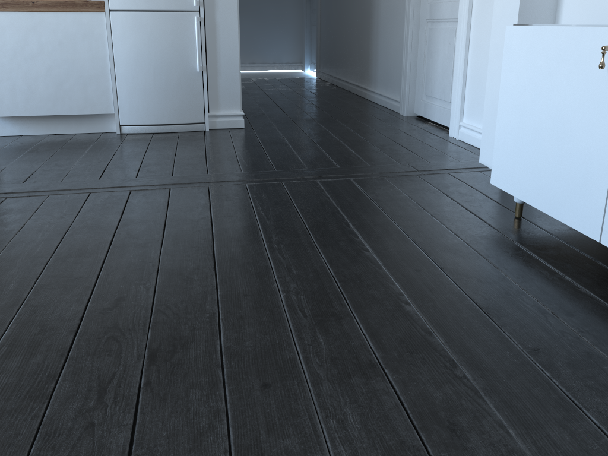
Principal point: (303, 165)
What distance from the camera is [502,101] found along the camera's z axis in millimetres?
1981

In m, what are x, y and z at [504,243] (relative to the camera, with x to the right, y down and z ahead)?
(0.70, 0.27, 1.82)

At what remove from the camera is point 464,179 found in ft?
8.42

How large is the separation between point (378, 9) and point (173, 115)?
2.34 m

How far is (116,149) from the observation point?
3163mm

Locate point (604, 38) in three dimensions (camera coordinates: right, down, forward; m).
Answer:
(0.85, -0.36, 1.47)

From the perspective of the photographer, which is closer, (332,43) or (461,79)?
(461,79)

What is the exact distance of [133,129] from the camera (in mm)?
3605

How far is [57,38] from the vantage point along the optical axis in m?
3.38

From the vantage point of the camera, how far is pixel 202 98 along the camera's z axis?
12.0ft

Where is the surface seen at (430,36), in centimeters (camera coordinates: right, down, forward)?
(96, -98, 396)

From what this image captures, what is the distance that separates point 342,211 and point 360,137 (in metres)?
1.46

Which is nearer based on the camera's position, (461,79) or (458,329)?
(458,329)

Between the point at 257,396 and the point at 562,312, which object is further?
the point at 562,312

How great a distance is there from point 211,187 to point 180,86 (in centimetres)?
139

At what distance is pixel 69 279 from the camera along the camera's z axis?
1.55 m

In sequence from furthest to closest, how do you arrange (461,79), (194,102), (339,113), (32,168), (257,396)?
(339,113)
(194,102)
(461,79)
(32,168)
(257,396)

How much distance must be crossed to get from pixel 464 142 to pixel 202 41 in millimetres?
1871

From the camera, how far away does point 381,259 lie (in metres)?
1.70

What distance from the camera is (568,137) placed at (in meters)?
1.64

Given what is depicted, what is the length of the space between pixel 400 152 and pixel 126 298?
202cm

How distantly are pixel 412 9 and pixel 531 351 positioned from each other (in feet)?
11.0

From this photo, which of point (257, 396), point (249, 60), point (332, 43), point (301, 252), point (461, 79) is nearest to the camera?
point (257, 396)
